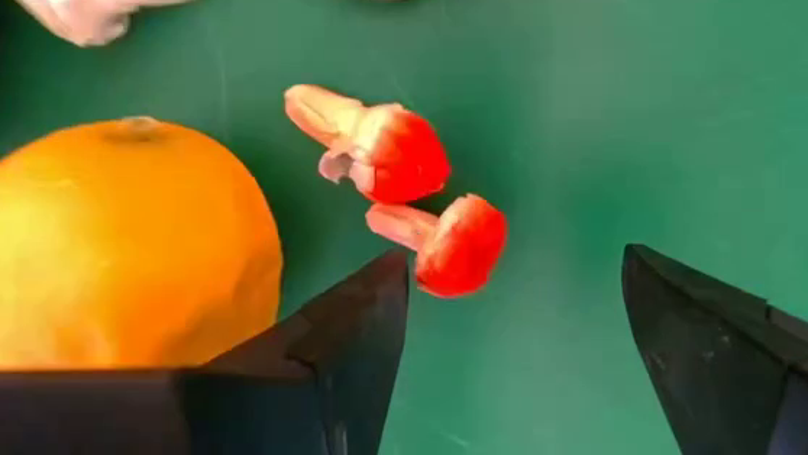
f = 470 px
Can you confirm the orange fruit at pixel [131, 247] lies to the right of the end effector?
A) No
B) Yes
A)

